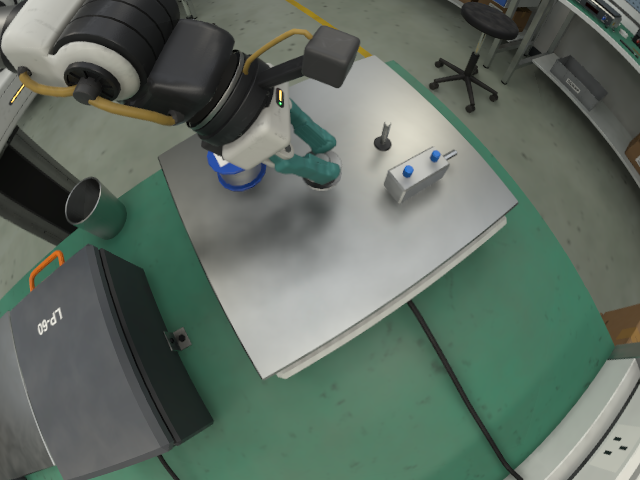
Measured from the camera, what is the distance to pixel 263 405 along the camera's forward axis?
33.5 cm

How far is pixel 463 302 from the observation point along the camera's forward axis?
372 mm

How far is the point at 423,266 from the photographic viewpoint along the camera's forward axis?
295 mm

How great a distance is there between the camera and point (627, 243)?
122.1cm

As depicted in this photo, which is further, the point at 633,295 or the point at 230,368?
the point at 633,295

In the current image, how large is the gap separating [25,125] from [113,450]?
328.2 cm

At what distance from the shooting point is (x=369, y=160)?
338mm

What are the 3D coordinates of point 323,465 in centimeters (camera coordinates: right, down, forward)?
(0.4, 28.4, 30.6)

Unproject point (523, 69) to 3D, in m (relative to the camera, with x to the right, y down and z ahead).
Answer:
(1.589, -1.331, 1.709)

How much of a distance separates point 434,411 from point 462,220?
24.3 cm

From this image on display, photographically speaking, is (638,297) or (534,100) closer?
(638,297)

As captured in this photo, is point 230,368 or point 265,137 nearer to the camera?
point 265,137

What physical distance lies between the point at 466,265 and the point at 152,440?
431mm

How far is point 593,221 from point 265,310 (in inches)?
77.54

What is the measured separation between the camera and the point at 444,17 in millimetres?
1920

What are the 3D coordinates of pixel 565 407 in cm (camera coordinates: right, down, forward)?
(38.2, 26.0, 30.5)

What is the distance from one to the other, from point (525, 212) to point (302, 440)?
1.560ft

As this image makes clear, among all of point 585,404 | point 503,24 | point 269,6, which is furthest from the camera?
point 269,6

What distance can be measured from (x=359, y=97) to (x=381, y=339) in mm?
319

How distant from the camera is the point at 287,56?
1.70m

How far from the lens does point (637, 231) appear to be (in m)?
1.25

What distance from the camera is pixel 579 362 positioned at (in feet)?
1.07

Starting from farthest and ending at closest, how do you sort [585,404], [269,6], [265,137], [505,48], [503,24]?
[269,6] > [505,48] > [503,24] > [585,404] > [265,137]
